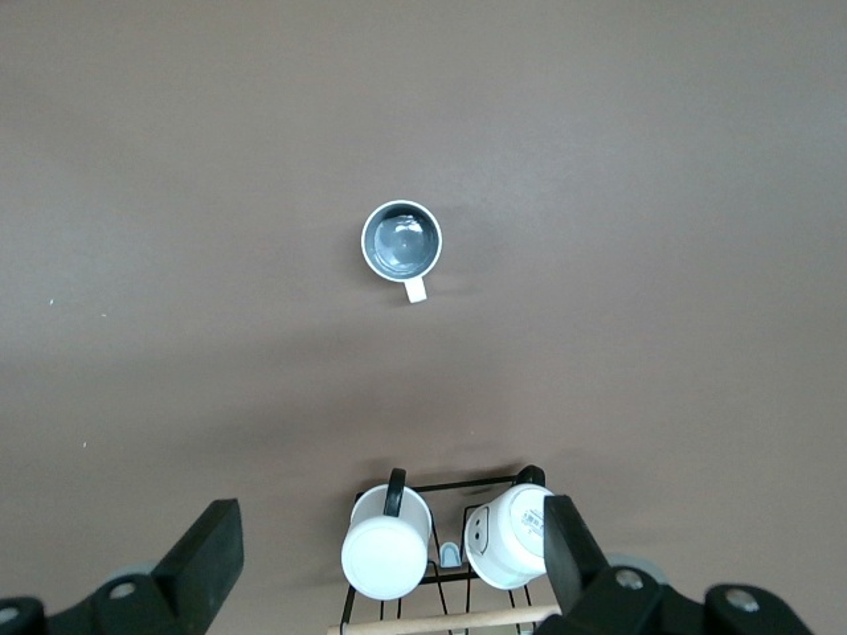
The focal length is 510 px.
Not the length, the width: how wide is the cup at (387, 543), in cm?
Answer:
8.0cm
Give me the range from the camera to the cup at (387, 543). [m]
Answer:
0.505m
